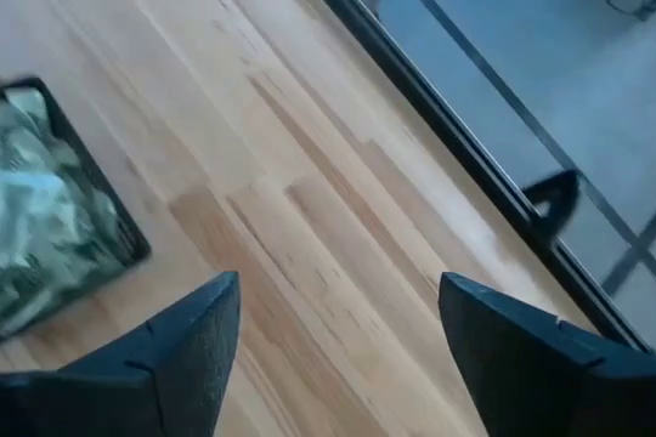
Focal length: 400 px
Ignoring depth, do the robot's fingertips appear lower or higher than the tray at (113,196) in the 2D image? In the 2D image, the robot's fingertips appear lower than the tray at (113,196).
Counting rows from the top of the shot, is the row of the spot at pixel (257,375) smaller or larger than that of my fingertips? The row number is larger for the spot at pixel (257,375).
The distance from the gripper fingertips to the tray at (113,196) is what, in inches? Around 8.2 inches to the tray at (113,196).
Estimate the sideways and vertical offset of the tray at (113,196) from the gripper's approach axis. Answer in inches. Go 5.5 inches to the left and 0.8 inches down.
